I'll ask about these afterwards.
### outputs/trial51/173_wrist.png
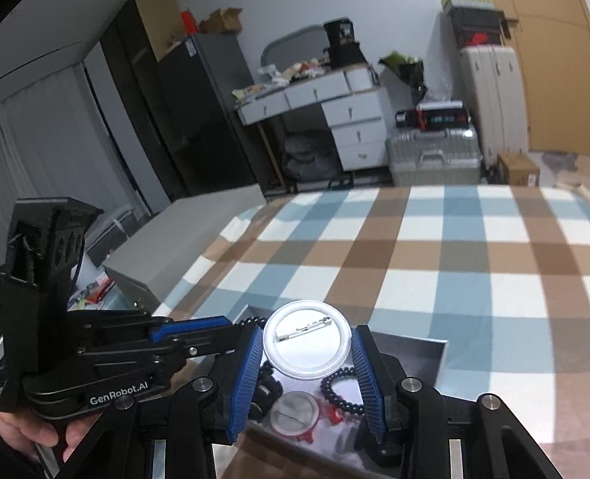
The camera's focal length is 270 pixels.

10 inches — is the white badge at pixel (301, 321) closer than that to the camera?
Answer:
yes
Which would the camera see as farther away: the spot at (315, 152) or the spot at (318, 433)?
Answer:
the spot at (315, 152)
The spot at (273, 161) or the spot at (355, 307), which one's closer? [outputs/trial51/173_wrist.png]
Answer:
the spot at (355, 307)
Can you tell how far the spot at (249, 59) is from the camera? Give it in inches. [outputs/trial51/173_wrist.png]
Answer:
75.4 inches
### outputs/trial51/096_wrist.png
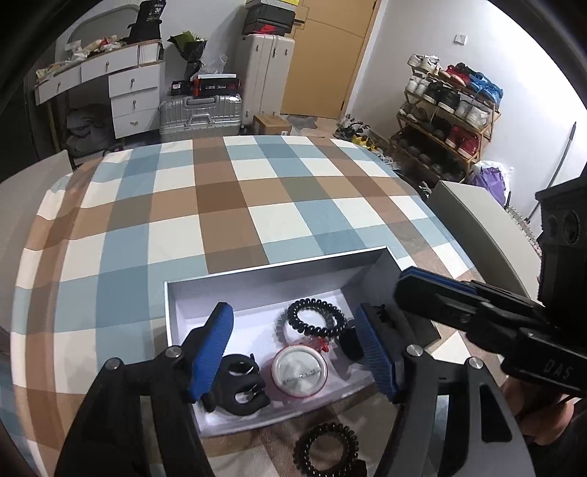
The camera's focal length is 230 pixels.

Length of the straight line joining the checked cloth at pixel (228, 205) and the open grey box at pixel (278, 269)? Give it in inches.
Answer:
6.3 inches
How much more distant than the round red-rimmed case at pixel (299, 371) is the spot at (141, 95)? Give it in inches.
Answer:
29.0 inches
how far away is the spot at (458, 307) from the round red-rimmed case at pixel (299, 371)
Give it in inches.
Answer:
4.6 inches
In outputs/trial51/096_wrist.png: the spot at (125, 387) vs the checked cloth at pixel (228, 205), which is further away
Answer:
the checked cloth at pixel (228, 205)
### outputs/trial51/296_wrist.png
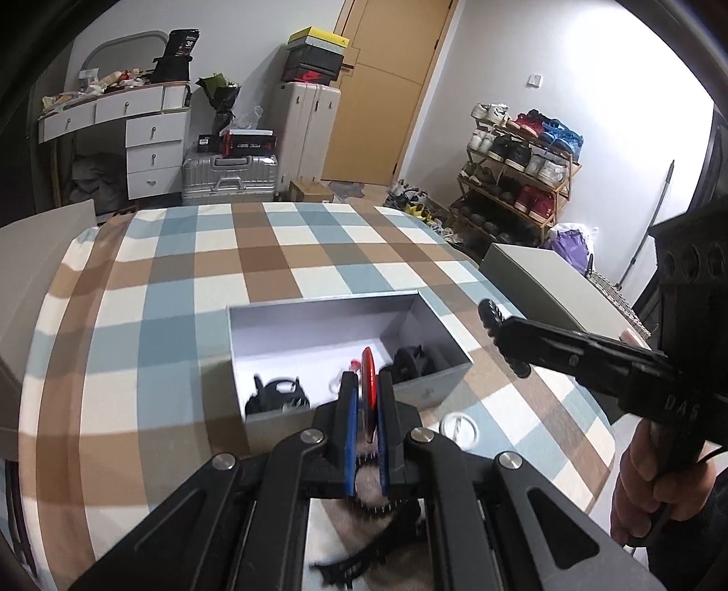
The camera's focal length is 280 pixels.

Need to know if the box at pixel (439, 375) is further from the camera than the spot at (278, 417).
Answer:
yes
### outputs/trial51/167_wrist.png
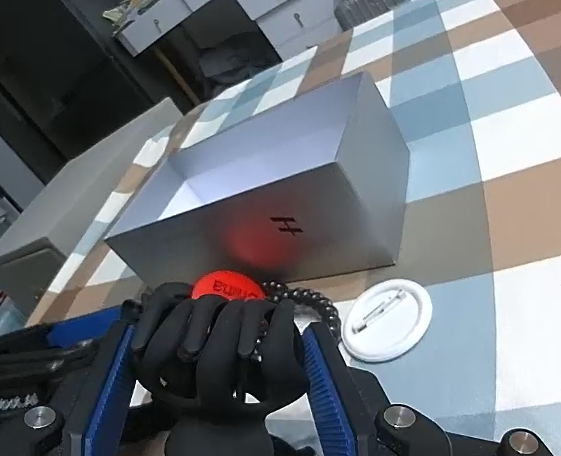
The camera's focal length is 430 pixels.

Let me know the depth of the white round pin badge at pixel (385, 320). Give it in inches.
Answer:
7.2 inches
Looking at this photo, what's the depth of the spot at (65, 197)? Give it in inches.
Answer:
24.6 inches
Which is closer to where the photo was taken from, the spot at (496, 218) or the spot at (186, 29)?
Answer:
the spot at (496, 218)
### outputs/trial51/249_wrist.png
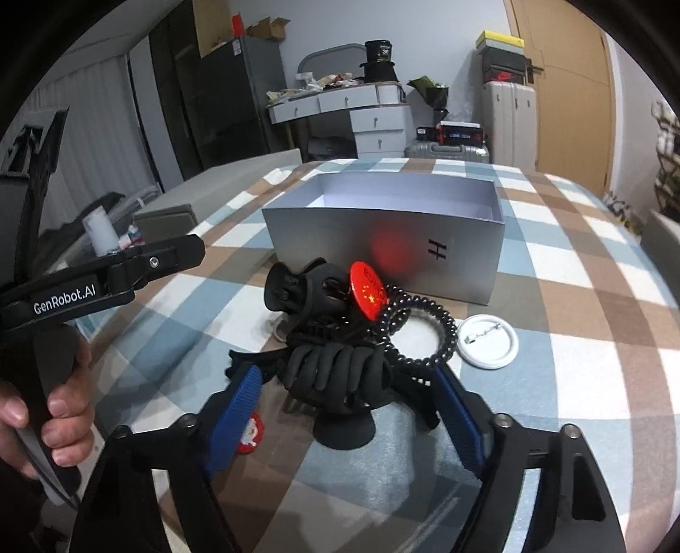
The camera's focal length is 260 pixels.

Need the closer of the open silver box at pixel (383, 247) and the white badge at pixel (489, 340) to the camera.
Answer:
the white badge
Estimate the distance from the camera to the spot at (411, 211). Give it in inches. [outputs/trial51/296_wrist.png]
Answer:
66.9 inches
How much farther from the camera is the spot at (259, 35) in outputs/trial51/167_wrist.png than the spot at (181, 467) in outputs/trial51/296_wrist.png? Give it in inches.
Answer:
71.5 inches
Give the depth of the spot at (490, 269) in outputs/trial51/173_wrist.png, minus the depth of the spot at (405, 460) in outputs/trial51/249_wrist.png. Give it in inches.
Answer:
5.9 inches
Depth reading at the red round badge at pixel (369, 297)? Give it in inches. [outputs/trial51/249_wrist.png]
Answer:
6.3 inches
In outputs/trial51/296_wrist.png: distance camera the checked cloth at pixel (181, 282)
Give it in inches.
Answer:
11.5 inches
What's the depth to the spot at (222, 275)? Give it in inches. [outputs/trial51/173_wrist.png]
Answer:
17.6 inches
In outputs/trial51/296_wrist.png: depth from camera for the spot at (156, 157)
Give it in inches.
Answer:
41.8 inches
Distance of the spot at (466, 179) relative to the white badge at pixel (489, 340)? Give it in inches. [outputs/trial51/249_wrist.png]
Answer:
5.7 inches
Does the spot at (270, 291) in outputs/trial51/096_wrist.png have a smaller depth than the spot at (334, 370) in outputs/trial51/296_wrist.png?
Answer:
yes
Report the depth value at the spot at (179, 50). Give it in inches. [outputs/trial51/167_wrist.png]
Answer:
85.9 inches
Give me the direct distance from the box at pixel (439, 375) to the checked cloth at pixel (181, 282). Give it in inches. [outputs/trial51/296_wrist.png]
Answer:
11.9 inches
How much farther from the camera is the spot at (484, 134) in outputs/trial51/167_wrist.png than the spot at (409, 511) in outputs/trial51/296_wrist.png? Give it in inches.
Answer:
3.2 inches
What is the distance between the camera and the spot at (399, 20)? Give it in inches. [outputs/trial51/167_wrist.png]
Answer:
19.4 inches
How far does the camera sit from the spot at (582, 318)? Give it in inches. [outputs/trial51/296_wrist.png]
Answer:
15.7 inches
